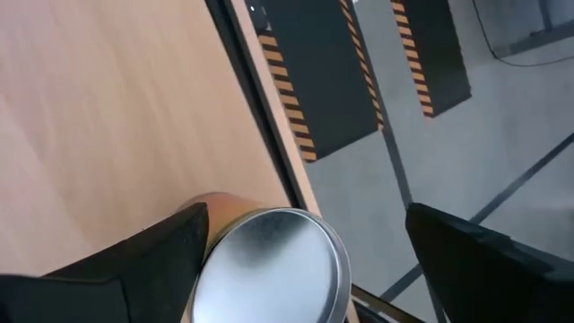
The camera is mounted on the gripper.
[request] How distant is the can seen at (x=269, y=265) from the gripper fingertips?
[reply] 3.7 centimetres, roughly.
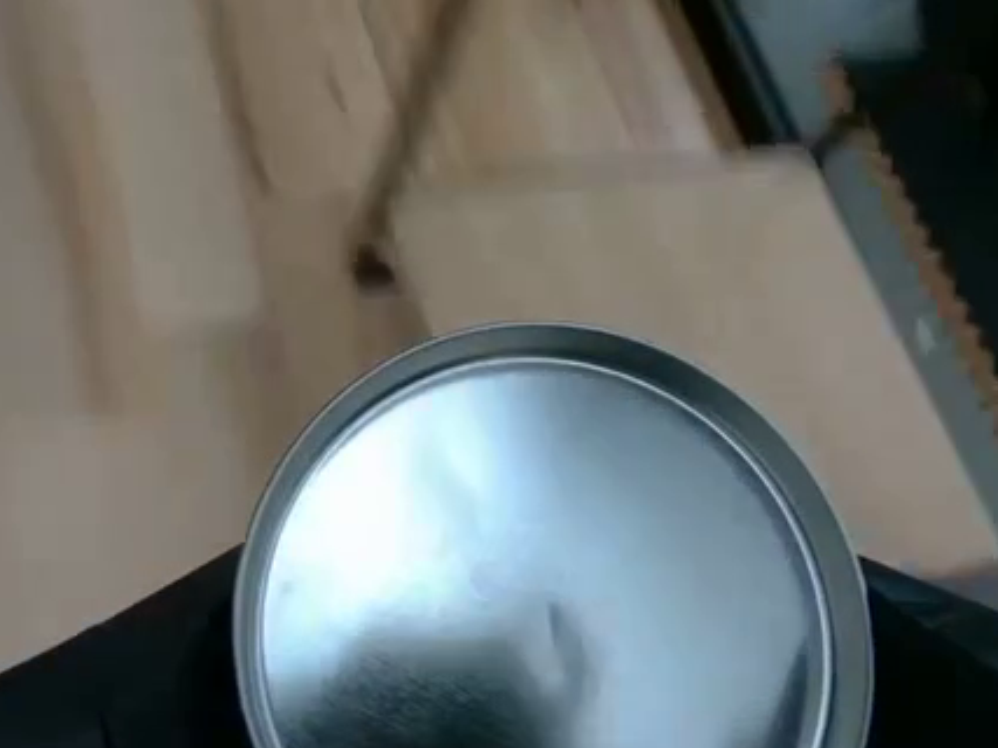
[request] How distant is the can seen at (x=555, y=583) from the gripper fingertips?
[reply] 2.4 centimetres, roughly.
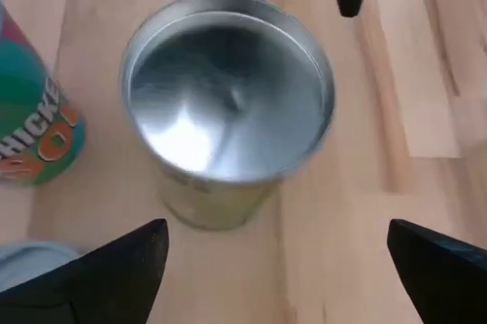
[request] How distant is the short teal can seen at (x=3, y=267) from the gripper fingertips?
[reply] 11.8 centimetres, roughly.
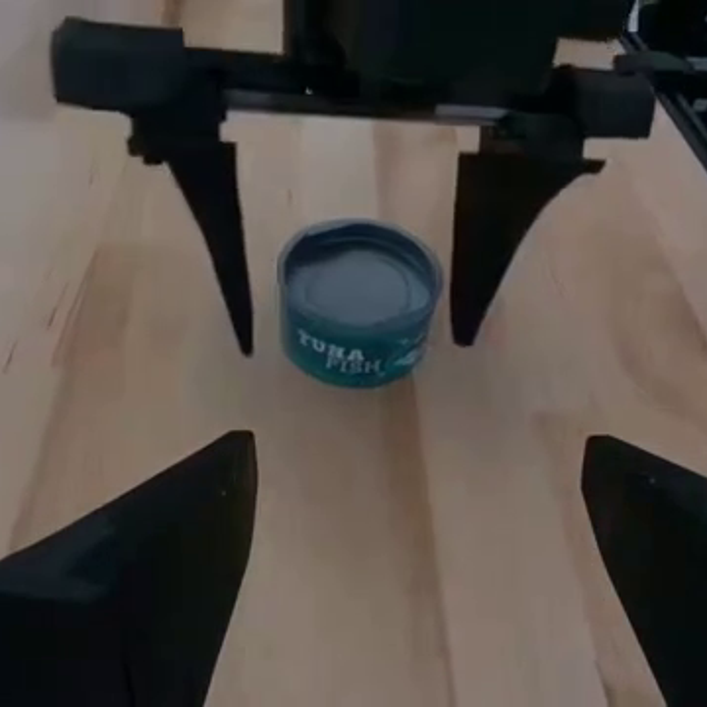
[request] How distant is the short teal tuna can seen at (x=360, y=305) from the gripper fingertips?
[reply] 14.0 centimetres, roughly.
